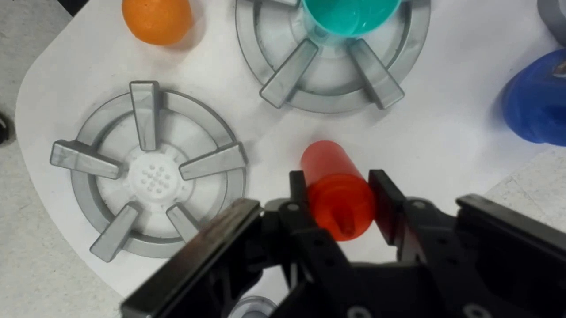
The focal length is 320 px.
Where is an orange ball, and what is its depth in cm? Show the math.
Position in the image: (157, 20)
Edges: (126, 22), (192, 22)
Size in pixels = 192 - 126 = 66 px
Real size: about 4.0 cm
Depth = focal length * real size / size in pixels = 320 * 4.0 / 66 = 19.4 cm
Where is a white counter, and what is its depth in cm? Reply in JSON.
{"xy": [442, 164], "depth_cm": 24.6}
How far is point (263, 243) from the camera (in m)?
0.117
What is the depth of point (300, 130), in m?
0.243
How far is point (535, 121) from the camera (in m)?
0.198
